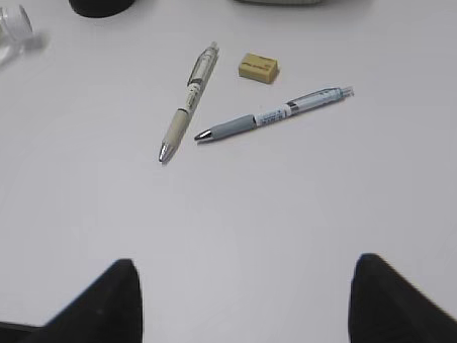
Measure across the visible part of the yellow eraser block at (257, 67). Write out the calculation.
Physical size: about 3.4 cm
Opposite edges: (241, 63), (277, 73)
Apparent size = sqrt((277 - 241)^2 + (73 - 63)^2) = 37 px
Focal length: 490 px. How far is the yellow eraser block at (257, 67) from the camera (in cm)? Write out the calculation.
Depth = focal length * physical size / apparent size = 490 * 3.4 / 37 = 45.0 cm
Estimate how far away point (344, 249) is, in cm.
35.5
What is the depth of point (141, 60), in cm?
48.6
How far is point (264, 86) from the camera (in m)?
0.45
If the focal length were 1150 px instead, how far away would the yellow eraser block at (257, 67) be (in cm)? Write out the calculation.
Depth = focal length * physical size / apparent size = 1150 * 3.4 / 37 = 105.7 cm
